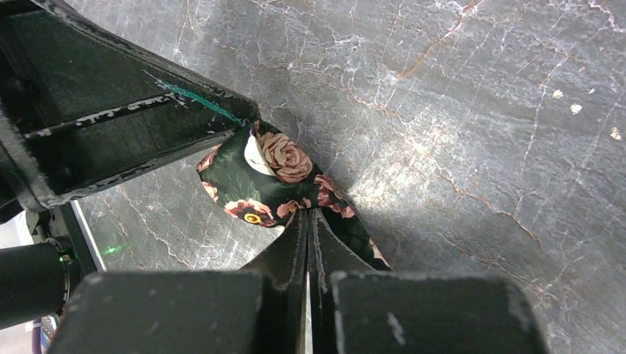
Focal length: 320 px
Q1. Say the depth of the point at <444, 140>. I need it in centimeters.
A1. 12.7cm

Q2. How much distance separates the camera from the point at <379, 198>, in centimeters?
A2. 14.1cm

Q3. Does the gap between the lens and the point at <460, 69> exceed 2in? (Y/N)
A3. Y

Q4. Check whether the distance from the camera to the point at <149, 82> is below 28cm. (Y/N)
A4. Y

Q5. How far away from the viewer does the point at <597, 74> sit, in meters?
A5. 0.102m

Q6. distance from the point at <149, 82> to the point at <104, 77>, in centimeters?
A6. 1.4cm

